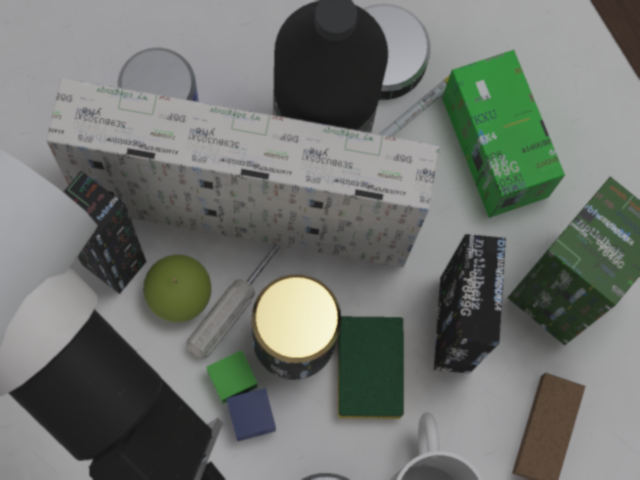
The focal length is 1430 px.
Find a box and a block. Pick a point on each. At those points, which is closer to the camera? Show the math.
Box: at (246, 171), depth ≈ 109.7 cm
Block: at (232, 376), depth ≈ 124.0 cm
Compare the depths: 109.7 < 124.0
Closer: box
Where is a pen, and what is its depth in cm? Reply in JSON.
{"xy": [415, 109], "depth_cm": 132.3}
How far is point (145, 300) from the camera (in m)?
1.282
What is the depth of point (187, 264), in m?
1.240
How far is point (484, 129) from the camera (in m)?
1.251
